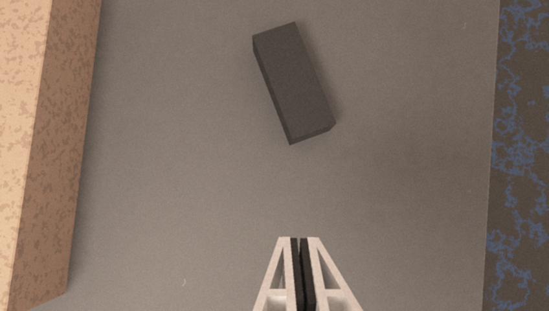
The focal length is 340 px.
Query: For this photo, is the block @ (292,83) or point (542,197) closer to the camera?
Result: the block @ (292,83)
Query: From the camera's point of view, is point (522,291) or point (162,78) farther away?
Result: point (522,291)
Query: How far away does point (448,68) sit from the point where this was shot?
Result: approximately 28.0 centimeters
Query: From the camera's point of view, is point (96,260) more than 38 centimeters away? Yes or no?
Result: no
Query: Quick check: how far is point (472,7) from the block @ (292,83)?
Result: approximately 17.8 centimeters
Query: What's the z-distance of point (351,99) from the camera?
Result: approximately 27.3 centimeters
